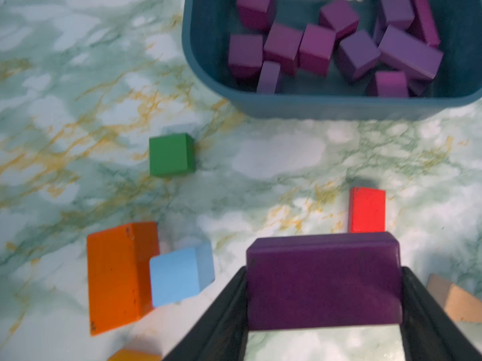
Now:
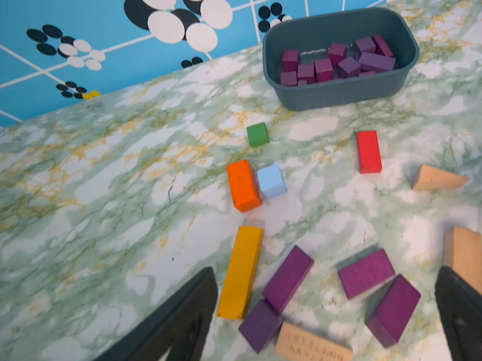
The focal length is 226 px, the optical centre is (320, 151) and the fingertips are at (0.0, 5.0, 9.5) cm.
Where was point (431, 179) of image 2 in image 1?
[463, 318]
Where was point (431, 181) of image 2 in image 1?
[463, 319]
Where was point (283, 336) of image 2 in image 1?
out of view
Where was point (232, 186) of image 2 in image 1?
[93, 291]
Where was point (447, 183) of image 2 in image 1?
out of view
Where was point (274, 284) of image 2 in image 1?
out of view
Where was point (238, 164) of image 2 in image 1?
[114, 236]
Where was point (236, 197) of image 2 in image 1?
[97, 317]
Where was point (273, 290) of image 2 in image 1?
out of view
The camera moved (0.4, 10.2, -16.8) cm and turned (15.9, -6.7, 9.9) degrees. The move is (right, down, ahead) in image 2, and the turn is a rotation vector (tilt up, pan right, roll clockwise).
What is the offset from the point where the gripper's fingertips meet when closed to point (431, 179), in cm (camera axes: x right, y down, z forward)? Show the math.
Match in image 1: (463, 318)
Lens distortion: small
With the camera's turn undone = (463, 318) rotated by (-15.9, 6.7, -9.9) degrees = (605, 428)
Shift in y = 428 - 179 = 249 px
Pixels from centre = 428 - 151 = 277 px
Depth = (focal length * move down - pixels from centre * move ahead) / shift = (226 * 10.2 - 277 * (-16.8)) / 249 = (2305.2 - (-4653.6)) / 249 = 6958.8 / 249 = 27.9 cm
Right of the camera ≈ 13.7 cm
Down from the camera ≈ 3.3 cm
From the fingertips = (right, down, depth) - fingertips = (13.7, 3.3, 27.9) - (0.0, 5.0, 9.5) = (13.7, -1.7, 18.4) cm
Between the fingers? no
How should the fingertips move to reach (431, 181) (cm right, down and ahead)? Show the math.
Match in image 1: (463, 319)
Lens distortion: small
With the camera's turn undone = (463, 319) rotated by (-15.9, 6.7, -9.9) degrees = (606, 430)
Shift in y = 430 - 181 = 249 px
Pixels from centre = 430 - 151 = 279 px
Depth = (focal length * move down - pixels from centre * move ahead) / shift = (226 * 10.2 - 279 * (-16.8)) / 249 = (2305.2 - (-4687.2)) / 249 = 6992.4 / 249 = 28.1 cm
Right of the camera ≈ 13.8 cm
Down from the camera ≈ 3.5 cm
From the fingertips = (right, down, depth) - fingertips = (13.8, 3.5, 28.1) - (0.0, 5.0, 9.5) = (13.8, -1.5, 18.6) cm
Between the fingers? no
